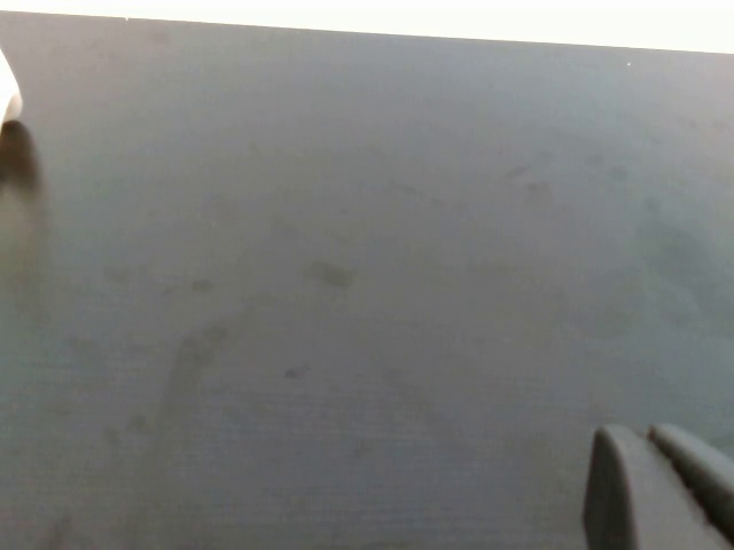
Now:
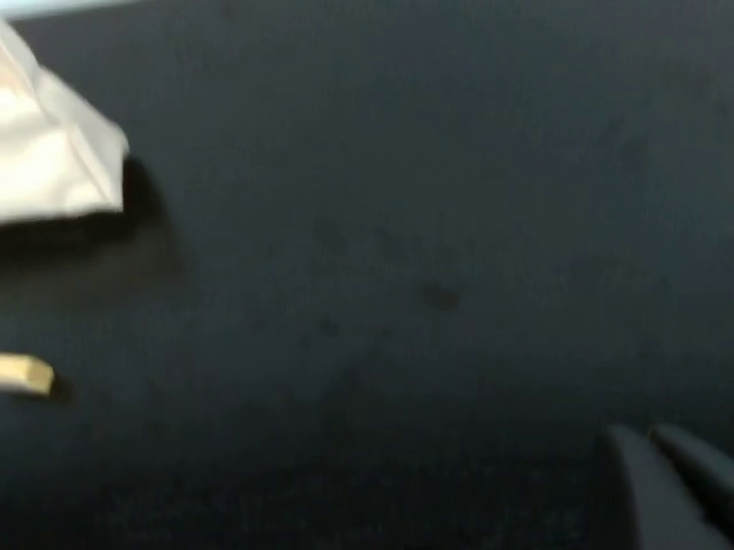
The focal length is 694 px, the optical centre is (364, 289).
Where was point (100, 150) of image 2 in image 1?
out of view
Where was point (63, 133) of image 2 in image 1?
out of view
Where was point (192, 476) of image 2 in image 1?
out of view
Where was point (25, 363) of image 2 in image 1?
out of view
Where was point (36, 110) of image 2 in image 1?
out of view
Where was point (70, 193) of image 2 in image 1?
out of view
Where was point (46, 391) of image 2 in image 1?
out of view
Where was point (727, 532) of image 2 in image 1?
on the gripper
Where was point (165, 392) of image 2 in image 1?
out of view
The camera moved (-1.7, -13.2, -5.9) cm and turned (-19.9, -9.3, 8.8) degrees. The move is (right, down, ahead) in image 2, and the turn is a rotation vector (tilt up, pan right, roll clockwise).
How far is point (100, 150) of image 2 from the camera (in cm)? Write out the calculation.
Same point in image 1: out of view, so can't triangulate
Depth: about 40.6 cm
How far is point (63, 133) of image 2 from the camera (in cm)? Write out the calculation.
Same point in image 1: out of view, so can't triangulate
Depth: about 39.2 cm
